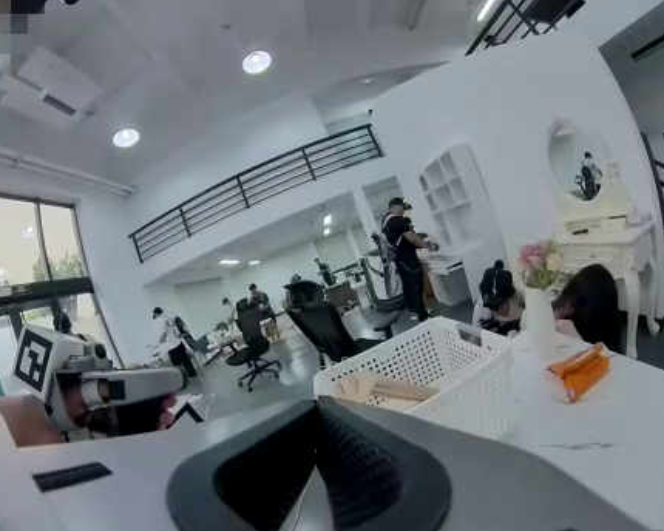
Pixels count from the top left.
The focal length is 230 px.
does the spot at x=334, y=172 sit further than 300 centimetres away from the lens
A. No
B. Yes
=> B.
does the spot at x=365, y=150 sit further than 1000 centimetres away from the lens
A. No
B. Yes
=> A.
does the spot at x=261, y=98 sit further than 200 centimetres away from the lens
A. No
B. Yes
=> B.
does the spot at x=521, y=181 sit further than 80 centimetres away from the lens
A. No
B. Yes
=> B.
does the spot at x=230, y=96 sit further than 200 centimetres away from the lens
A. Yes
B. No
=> A.
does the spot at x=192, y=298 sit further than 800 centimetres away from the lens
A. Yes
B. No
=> B.
